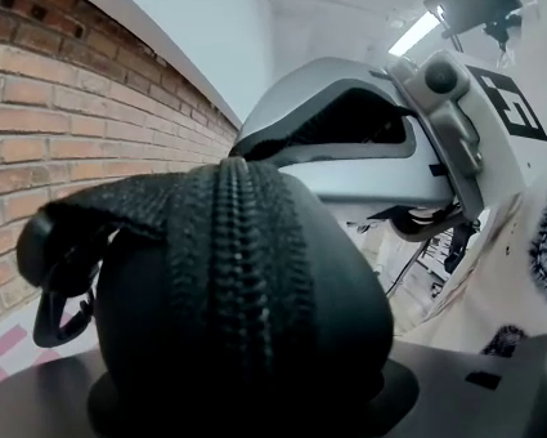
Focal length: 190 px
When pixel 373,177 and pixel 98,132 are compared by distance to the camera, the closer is pixel 373,177.
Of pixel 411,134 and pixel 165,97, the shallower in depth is pixel 411,134.
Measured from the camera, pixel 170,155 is 32.3 in away.
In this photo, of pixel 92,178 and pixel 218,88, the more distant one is pixel 218,88.
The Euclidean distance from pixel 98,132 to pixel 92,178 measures 5.2 in.
